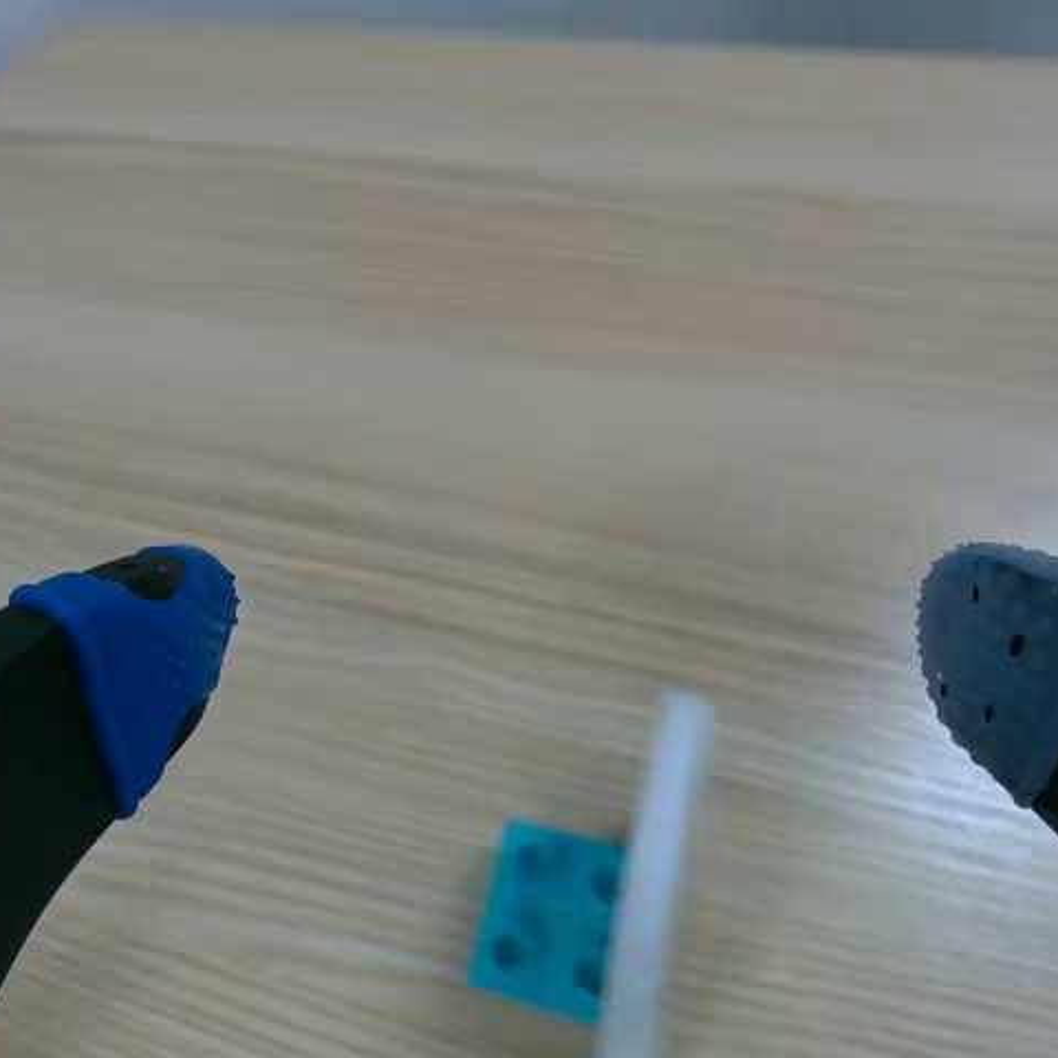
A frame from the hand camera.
1. 0.01 meters of clearance, enough for the small teal block @ (547,913)? (Y/N)
N
